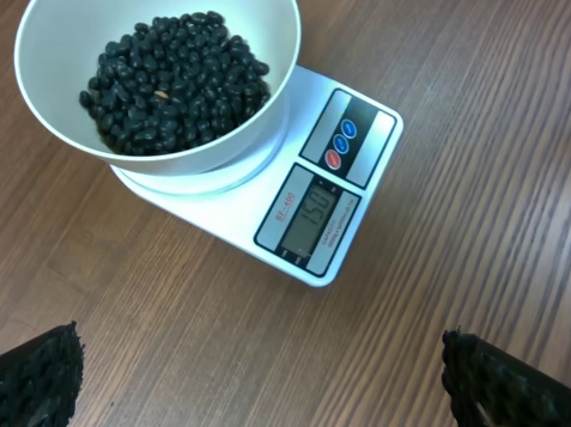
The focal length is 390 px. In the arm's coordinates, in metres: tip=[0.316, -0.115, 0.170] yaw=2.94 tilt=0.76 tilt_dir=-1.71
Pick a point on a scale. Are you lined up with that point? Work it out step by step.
Scale: at (359, 176)
Going straight down, the gripper lands at: (284, 340)
Error right in the picture ≈ 0.057 m
Error up in the picture ≈ 0.117 m
Picture right, in the arm's axes = (cos(yaw), sin(yaw)) = (cos(2.94), sin(2.94)) = (-0.980, 0.200)
Picture up, in the arm's axes = (-sin(yaw), cos(yaw)) = (-0.200, -0.980)
Move = error right × picture right + error up × picture up = 0.057 × (-0.980, 0.200) + 0.117 × (-0.200, -0.980) = (-0.079, -0.103) m
New position = tip + move = (0.316, -0.115) + (-0.079, -0.103) = (0.237, -0.218) m
Distance to move = √((-0.079)² + (-0.103)²) = 0.130 m
Lined up (within 0.02 m)? 0.130 ≥ 0.02, so no
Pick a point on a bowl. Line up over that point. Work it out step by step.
Bowl: at (49, 110)
Going straight down, the gripper lands at: (284, 340)
Error right in the picture ≈ -0.136 m
Error up in the picture ≈ 0.127 m
Picture right, in the arm's axes = (cos(yaw), sin(yaw)) = (cos(2.94), sin(2.94)) = (-0.980, 0.200)
Picture up, in the arm's axes = (-sin(yaw), cos(yaw)) = (-0.200, -0.980)
Move = error right × picture right + error up × picture up = -0.136 × (-0.980, 0.200) + 0.127 × (-0.200, -0.980) = (0.108, -0.152) m
New position = tip + move = (0.316, -0.115) + (0.108, -0.152) = (0.424, -0.267) m
Distance to move = √(0.108² + (-0.152)²) = 0.186 m
Lined up to begin with (within 0.02 m)? 0.186 ≥ 0.02, so no
